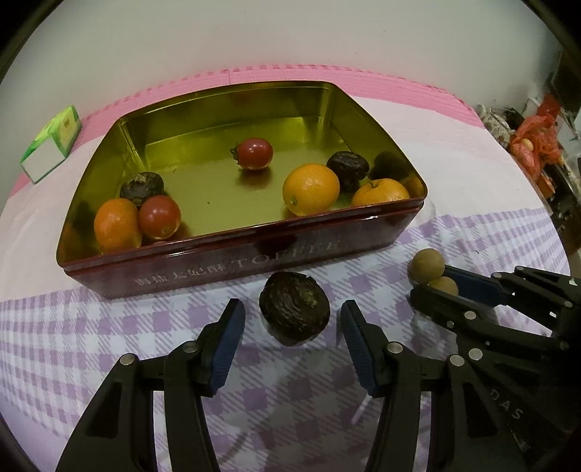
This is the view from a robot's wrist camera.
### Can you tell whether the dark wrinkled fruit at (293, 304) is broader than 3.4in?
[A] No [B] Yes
A

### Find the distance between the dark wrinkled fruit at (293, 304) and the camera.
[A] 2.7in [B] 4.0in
B

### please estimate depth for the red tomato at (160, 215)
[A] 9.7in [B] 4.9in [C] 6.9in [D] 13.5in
B

